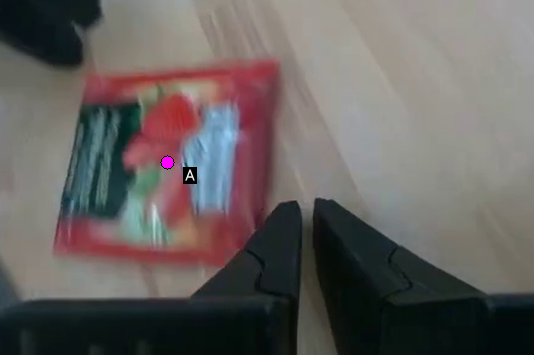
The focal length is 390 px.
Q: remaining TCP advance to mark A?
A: Roughly 8 millimetres ahead of the tips.
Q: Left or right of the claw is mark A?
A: Pretty sure it's left.
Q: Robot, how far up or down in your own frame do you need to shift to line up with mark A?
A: 11 millimetres up.
